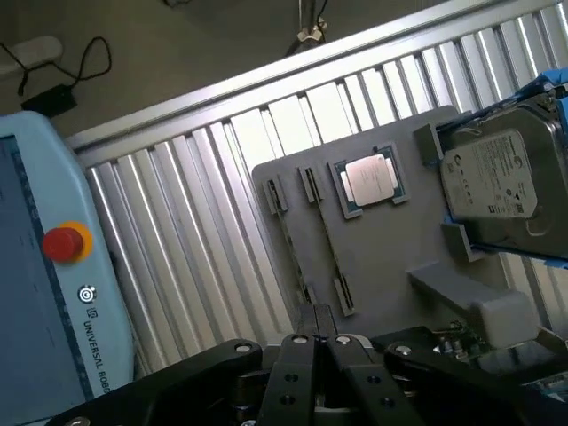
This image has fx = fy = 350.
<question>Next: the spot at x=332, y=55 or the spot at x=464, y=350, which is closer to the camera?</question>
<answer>spot at x=464, y=350</answer>
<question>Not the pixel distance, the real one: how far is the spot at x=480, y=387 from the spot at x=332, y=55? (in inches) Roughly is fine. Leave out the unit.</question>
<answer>13</answer>
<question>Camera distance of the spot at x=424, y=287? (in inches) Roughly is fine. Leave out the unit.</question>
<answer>12</answer>
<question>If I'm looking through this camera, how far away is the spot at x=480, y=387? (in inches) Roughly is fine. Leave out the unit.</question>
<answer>3</answer>
